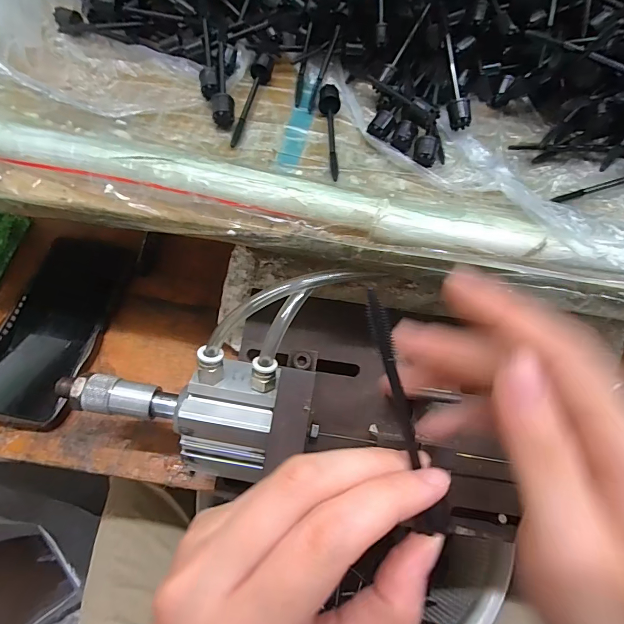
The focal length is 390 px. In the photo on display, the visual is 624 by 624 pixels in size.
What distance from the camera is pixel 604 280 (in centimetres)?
21.2

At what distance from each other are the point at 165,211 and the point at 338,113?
0.457 feet

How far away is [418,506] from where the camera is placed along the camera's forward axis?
12.0 centimetres

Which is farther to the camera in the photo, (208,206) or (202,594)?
(208,206)

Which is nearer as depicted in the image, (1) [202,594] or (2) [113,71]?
(1) [202,594]

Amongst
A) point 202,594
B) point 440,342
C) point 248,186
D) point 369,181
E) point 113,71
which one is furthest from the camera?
point 113,71

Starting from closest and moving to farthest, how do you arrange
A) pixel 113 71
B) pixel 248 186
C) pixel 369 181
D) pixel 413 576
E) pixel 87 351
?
pixel 413 576 → pixel 248 186 → pixel 369 181 → pixel 113 71 → pixel 87 351

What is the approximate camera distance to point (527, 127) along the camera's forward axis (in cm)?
27.7

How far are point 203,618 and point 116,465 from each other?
21.7cm

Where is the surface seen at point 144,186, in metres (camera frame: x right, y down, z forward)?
(-0.095, -0.071, 0.222)

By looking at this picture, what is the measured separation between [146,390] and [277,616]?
0.567ft

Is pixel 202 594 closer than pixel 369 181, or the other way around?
pixel 202 594

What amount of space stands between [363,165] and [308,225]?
71mm

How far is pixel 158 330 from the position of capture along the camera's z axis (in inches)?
13.50

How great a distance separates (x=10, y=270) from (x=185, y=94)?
0.231 m

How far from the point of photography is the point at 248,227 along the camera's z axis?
0.221 meters

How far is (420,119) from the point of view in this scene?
245 mm

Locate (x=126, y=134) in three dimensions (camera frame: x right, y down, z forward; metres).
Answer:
(-0.116, -0.111, 0.245)

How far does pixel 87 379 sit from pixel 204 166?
0.482ft

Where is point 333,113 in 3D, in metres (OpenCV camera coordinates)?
(0.015, -0.136, 0.268)

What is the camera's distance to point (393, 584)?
5.02 inches

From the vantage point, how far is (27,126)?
0.233 m

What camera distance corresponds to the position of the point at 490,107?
28.9 cm
